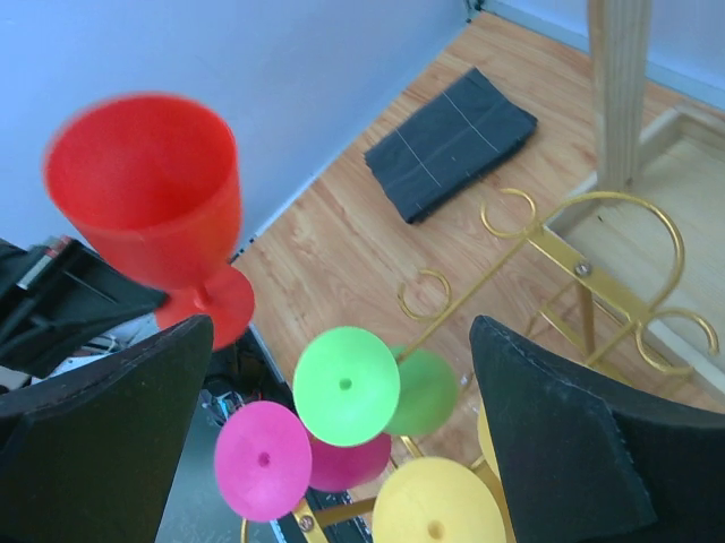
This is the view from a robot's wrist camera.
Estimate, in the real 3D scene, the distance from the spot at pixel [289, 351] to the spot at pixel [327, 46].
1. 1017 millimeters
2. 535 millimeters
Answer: 2
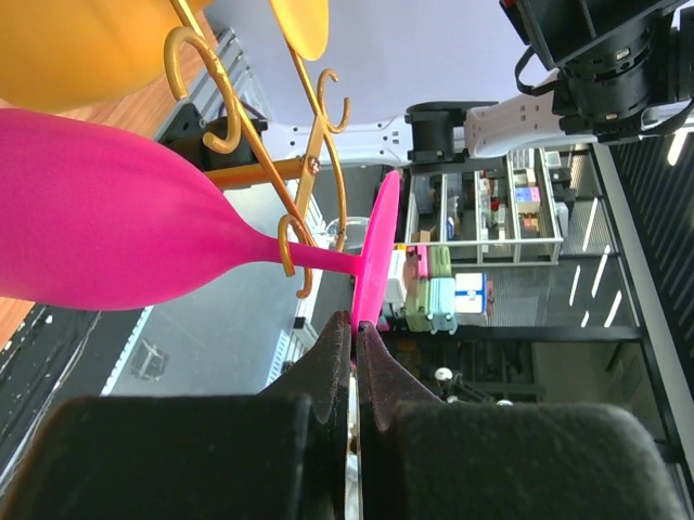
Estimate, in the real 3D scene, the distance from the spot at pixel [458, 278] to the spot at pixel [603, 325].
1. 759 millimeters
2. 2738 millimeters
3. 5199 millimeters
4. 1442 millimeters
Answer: 4
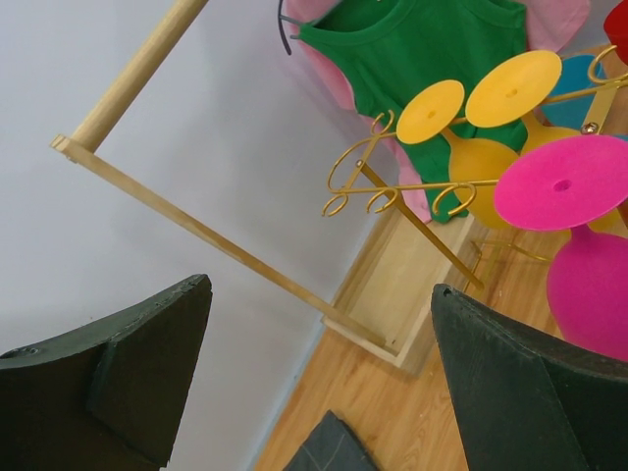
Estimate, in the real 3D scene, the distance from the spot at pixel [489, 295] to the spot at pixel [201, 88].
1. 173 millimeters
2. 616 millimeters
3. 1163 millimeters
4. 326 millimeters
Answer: 2
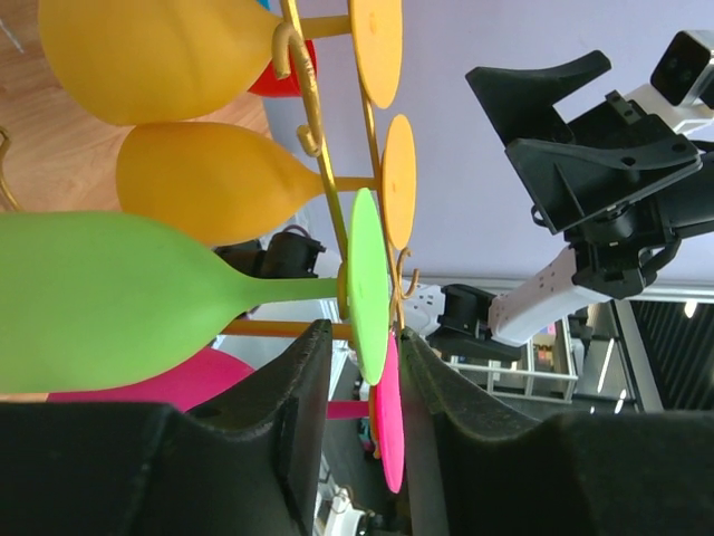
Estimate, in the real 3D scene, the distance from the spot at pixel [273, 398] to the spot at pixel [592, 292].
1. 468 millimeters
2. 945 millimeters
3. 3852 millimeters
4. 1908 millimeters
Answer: 1
